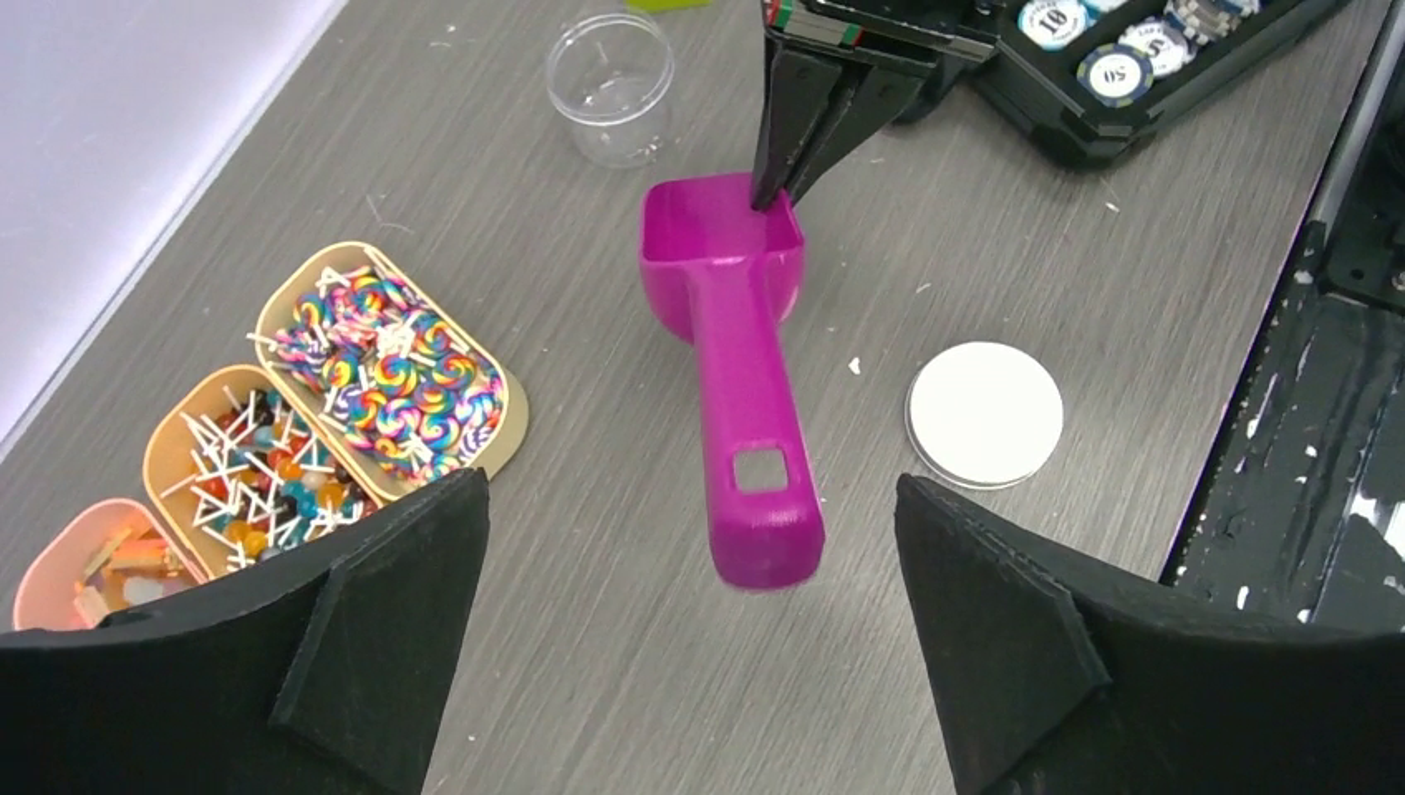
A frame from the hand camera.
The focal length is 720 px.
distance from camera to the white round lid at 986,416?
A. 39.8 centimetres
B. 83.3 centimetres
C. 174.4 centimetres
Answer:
A
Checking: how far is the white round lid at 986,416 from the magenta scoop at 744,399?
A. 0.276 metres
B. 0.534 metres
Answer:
A
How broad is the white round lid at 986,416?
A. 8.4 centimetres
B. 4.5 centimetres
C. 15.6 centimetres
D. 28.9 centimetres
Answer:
A
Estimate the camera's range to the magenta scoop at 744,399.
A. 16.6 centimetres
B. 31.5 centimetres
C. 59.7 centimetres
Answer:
A
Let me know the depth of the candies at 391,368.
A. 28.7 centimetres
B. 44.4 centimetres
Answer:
B
